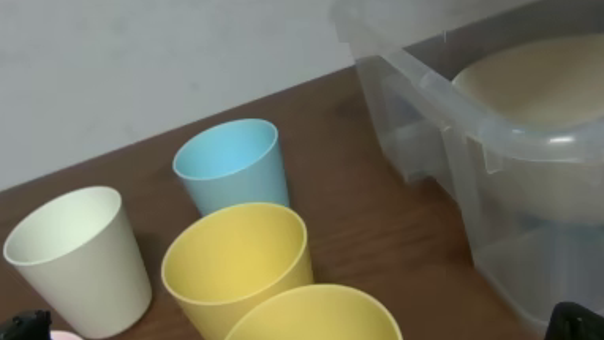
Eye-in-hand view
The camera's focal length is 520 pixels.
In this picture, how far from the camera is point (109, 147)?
Roughly 0.612 m from the viewpoint.

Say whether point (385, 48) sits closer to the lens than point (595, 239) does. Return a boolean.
False

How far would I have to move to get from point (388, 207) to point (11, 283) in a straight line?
About 0.328 m, straight-line.

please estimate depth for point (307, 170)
About 0.468 m from the camera.

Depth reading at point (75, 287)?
The depth is 0.319 m.

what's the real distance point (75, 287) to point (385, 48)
It's about 0.244 m.

